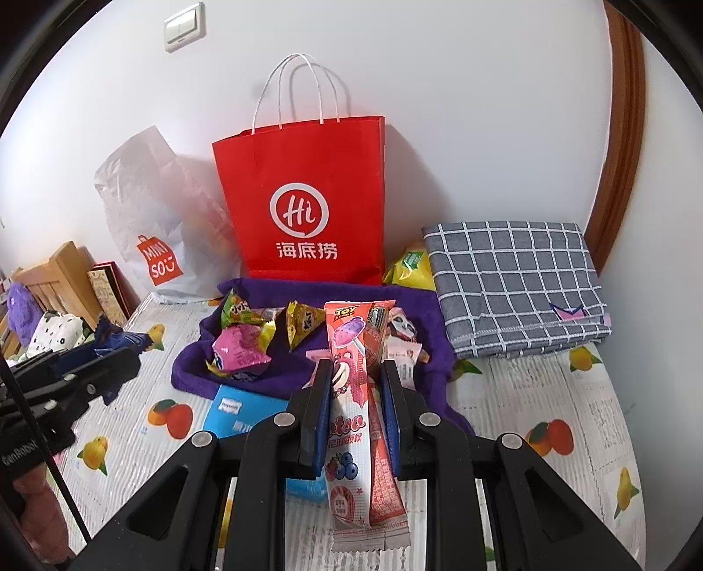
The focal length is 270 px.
Input: Depth of the red paper bag near (x=303, y=207) from the viewer (inches)?
Output: approximately 13.4 inches
Input: So how far is point (x=282, y=383) from the red paper bag near (x=303, y=207) (inches)?
Output: approximately 9.1 inches
Input: What distance separates point (x=265, y=127) from the camera (inches)?
Output: approximately 14.1 inches
Input: Point (x=482, y=283) from point (x=201, y=234), distance (inches)?
Output: approximately 17.4 inches
Input: Distance of point (x=477, y=85) from the lens (inches)?
Output: approximately 11.4 inches
Input: Estimate the distance from the camera to point (x=282, y=383). Give it in inches.
Output: approximately 12.6 inches
Input: Judging from the image, how far is point (x=477, y=85) from point (x=465, y=211) (inches)?
Output: approximately 9.0 inches
